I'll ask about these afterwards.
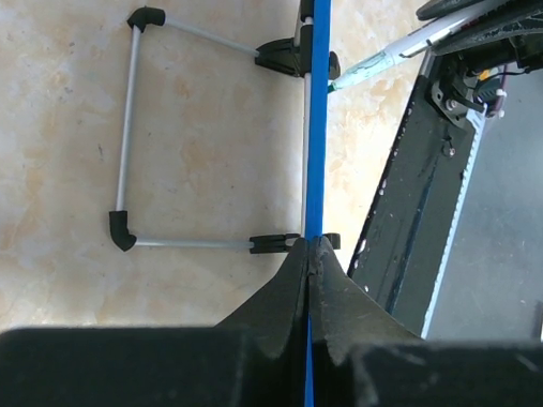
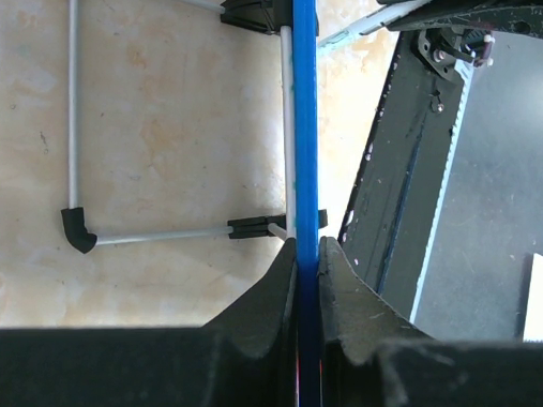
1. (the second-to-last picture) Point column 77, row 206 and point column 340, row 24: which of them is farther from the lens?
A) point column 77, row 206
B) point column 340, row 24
B)
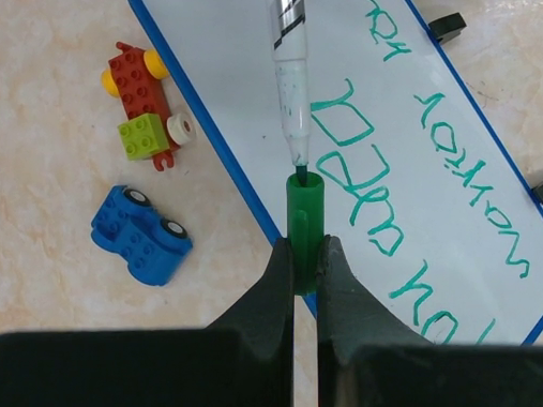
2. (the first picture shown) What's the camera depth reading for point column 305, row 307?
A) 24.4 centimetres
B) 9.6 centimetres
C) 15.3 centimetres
B)
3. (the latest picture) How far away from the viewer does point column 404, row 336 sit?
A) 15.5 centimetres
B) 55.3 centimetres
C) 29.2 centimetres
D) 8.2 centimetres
D)
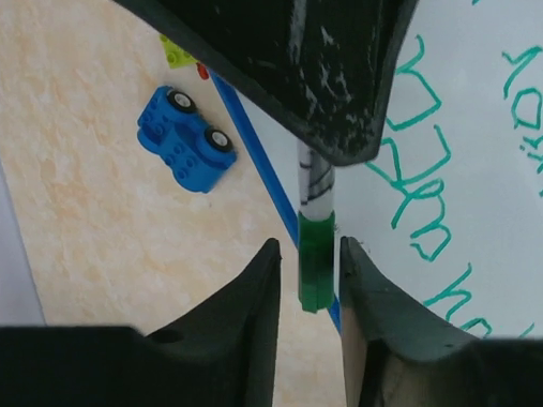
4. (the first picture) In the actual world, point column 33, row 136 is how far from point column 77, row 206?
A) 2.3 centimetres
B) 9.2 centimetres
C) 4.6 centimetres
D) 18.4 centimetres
C)
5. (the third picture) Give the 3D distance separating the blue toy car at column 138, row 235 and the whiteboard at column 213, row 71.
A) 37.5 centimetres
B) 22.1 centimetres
B)
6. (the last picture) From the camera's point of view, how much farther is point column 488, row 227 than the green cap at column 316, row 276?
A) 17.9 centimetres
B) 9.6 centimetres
B)
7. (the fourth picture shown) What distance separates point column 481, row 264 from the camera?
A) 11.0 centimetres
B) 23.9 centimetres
B)
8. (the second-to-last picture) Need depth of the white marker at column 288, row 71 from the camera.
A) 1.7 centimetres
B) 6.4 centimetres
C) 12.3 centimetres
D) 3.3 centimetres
C)
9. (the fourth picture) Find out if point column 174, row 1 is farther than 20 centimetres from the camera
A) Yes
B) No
B)
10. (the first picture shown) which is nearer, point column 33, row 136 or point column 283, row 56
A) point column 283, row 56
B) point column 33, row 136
B)
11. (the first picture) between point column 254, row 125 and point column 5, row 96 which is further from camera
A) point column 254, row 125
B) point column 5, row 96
A)
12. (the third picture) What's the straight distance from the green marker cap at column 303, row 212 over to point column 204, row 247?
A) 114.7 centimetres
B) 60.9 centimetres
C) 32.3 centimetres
C)
